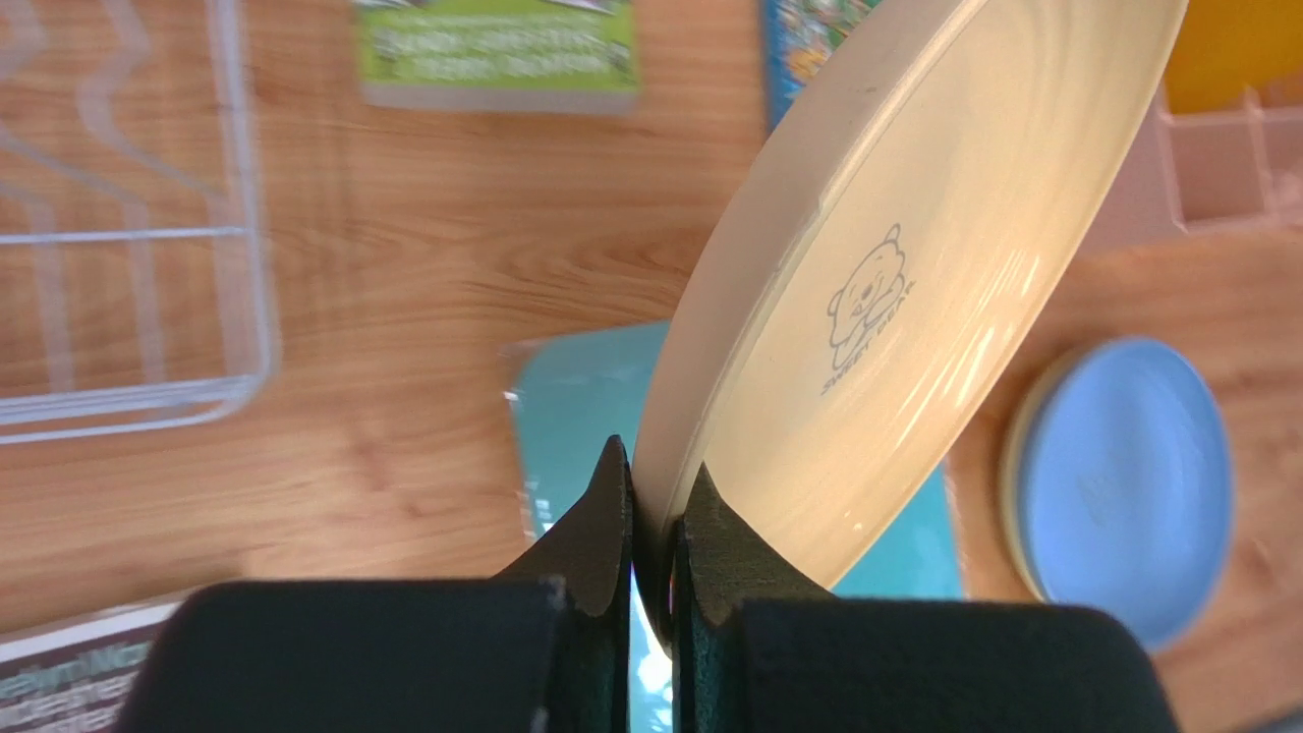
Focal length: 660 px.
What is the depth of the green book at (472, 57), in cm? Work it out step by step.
Actual size ~ 13.0 cm
Edges: (359, 57), (636, 57)
Size in the image = 636 - 359 = 277 px
Depth = focal length * actual size / size in the image = 660 * 13.0 / 277 = 31.0 cm
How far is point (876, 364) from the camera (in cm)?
19.2
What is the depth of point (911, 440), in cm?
22.3
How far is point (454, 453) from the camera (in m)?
0.32
